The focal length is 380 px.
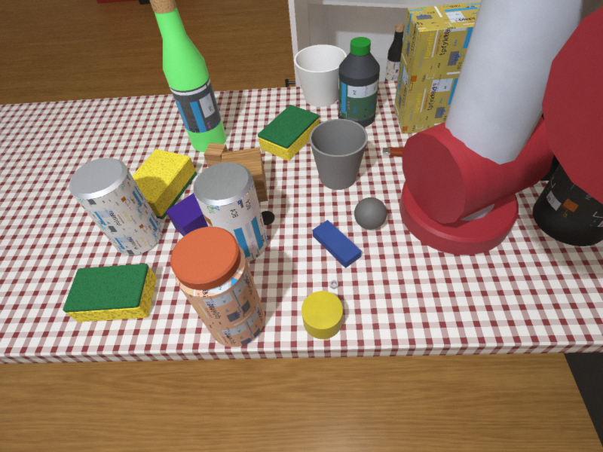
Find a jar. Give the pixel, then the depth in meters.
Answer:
(218, 285), 0.323 meters

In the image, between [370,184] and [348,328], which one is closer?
[348,328]

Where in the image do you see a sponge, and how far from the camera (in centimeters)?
(164,179), 54.7 centimeters

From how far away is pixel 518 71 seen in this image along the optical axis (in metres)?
0.312

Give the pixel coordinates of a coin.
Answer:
(267, 217)

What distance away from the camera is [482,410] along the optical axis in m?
1.060

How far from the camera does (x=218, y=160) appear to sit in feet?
1.953

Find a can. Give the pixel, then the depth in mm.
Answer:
(232, 205), 405 mm

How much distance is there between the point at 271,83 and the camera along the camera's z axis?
7.008 ft

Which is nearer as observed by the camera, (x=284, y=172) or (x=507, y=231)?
(x=507, y=231)

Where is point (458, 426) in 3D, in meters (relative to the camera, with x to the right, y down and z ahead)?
(0.429, 0.547, 1.042)

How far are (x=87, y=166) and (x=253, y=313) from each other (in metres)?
0.263

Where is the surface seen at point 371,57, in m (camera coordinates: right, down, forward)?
(0.106, -0.253, 0.573)

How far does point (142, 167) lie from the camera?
0.566 metres

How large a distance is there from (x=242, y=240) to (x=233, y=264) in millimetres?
133

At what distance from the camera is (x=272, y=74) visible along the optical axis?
2.193 m

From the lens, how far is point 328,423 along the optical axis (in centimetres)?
106.8

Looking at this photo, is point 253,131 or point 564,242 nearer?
point 564,242

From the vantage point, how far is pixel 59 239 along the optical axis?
0.543 metres

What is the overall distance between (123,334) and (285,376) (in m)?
0.797

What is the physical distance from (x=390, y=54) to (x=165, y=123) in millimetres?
963
